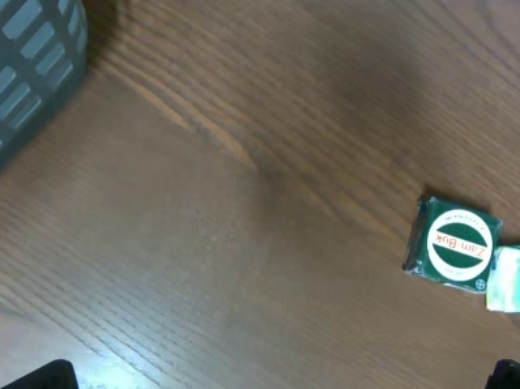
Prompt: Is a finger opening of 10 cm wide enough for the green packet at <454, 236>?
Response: Yes

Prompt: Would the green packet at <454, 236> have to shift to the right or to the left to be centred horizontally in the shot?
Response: Left

